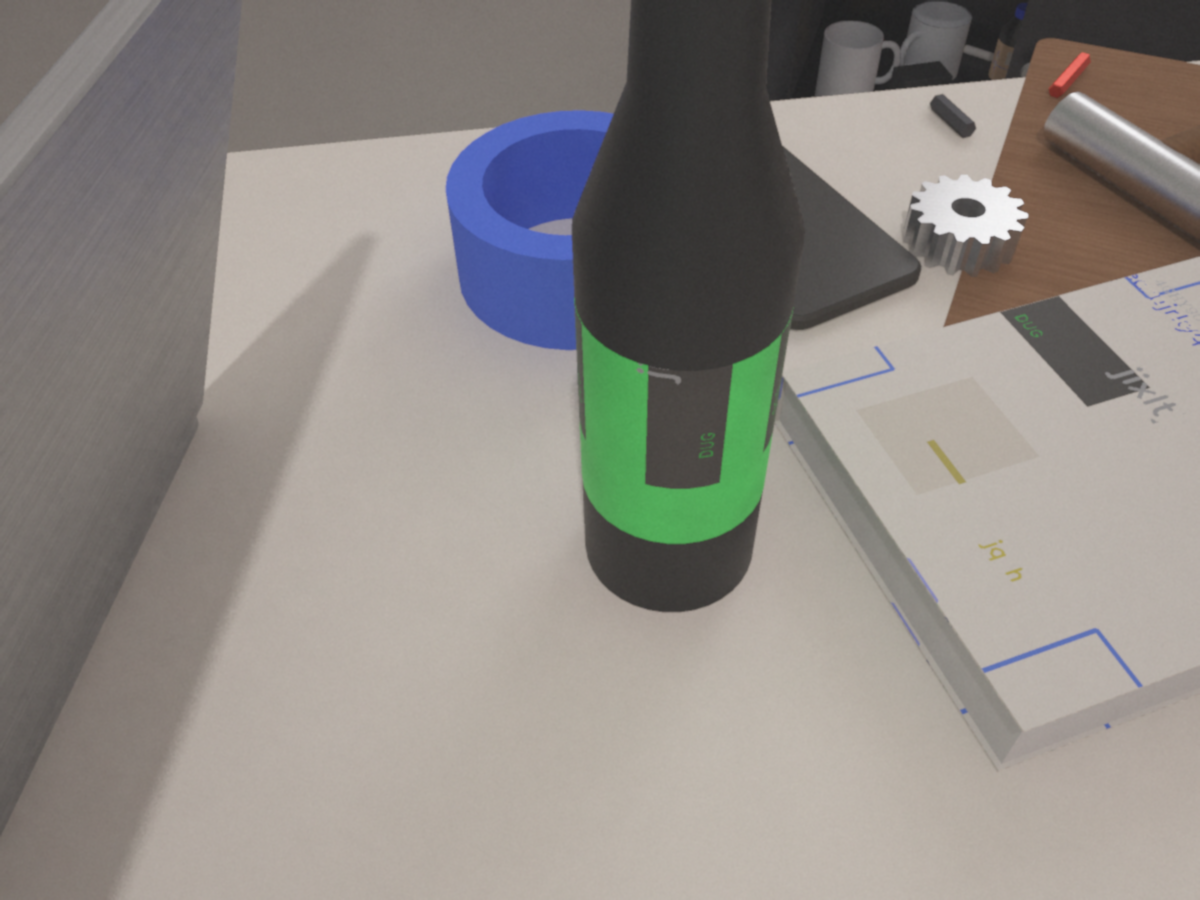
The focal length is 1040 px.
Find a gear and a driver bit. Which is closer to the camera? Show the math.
Gear: at (964, 225), depth ≈ 45.9 cm
Driver bit: at (1069, 75), depth ≈ 56.2 cm
Depths: 45.9 < 56.2
Closer to the camera: gear
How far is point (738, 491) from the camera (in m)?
0.313
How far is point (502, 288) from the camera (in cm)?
42.3
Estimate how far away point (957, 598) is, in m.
0.323
